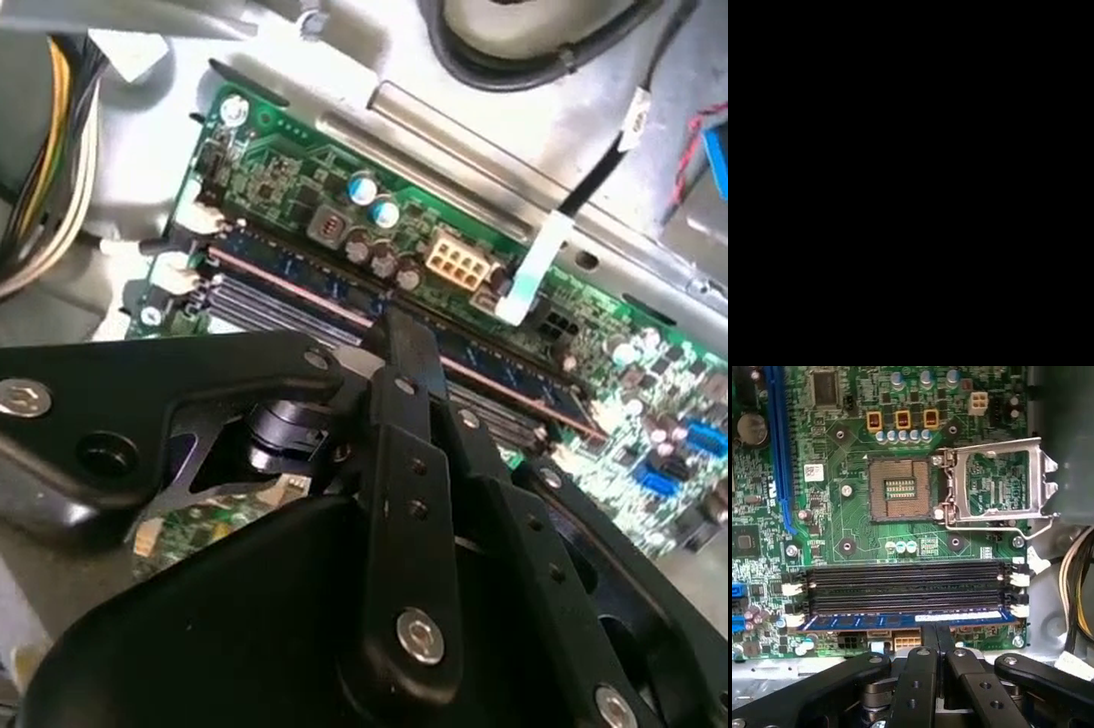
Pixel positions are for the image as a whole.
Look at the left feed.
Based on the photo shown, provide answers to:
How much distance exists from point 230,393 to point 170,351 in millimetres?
11

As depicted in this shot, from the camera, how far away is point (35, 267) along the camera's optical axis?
187 mm

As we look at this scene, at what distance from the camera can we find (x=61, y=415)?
0.234 feet

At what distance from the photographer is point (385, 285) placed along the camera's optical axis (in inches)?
7.42

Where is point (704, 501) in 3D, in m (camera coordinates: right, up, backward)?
(0.142, -0.057, -0.245)

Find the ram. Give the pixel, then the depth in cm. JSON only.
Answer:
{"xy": [290, 278], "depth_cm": 17.0}

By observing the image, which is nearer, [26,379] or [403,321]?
[26,379]

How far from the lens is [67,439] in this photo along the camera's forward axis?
0.224 ft

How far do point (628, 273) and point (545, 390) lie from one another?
5.6 cm

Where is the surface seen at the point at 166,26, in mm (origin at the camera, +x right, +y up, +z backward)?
(-30, 51, -91)

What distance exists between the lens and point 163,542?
0.252 m

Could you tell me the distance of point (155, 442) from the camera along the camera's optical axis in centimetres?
7.4

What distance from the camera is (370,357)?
0.446ft

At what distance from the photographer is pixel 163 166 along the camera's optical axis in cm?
19.1

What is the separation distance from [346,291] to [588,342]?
0.305ft

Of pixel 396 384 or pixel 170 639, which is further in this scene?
pixel 396 384

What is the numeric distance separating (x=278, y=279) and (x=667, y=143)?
5.30 inches

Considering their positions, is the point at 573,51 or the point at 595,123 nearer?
the point at 573,51
